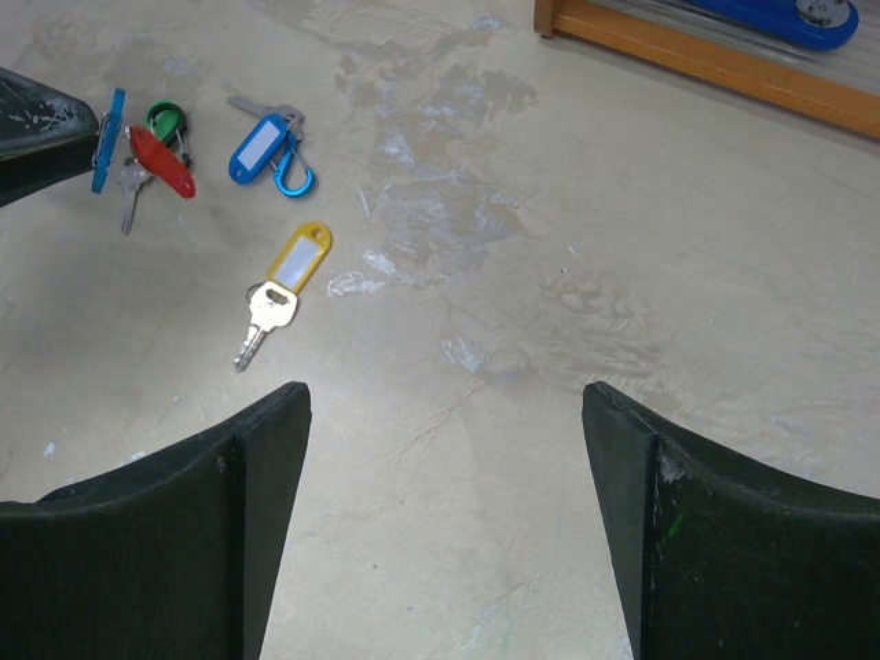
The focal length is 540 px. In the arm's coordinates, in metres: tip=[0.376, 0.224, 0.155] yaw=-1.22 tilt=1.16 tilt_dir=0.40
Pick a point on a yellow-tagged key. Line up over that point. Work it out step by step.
Yellow-tagged key: pixel (310, 244)
Going straight down, the gripper lands at: (476, 435)
Offset right in the picture ≈ -0.095 m
Offset up in the picture ≈ 0.110 m
Picture right, in the arm's axes = (cos(yaw), sin(yaw)) = (cos(-1.22), sin(-1.22)) = (0.344, -0.939)
Picture up, in the arm's axes = (-sin(yaw), cos(yaw)) = (0.939, 0.344)
Move = offset right × picture right + offset up × picture up = -0.095 × (0.344, -0.939) + 0.110 × (0.939, 0.344) = (0.071, 0.127) m
Target = tip + move = (0.376, 0.224) + (0.071, 0.127) = (0.447, 0.351) m
Length of the move = √(0.071² + 0.127²) = 0.145 m
Already lined up (within 0.02 m)? 0.145 ≥ 0.02, so no
